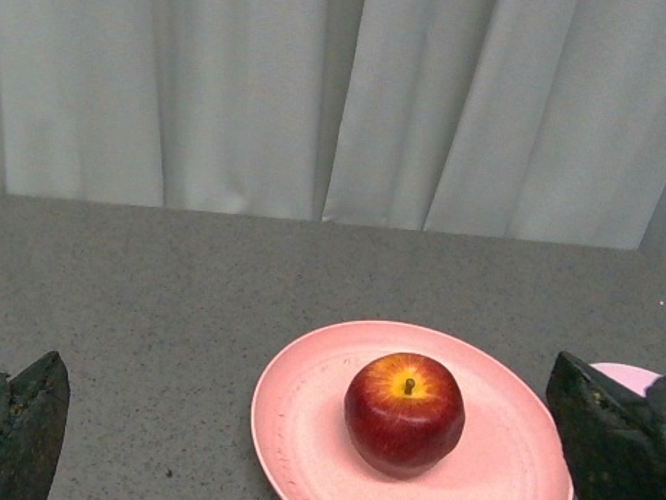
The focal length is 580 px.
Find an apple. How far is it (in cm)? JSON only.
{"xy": [402, 402], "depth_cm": 37.7}
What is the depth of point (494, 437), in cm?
43.8
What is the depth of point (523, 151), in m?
0.644
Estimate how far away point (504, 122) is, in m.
0.627
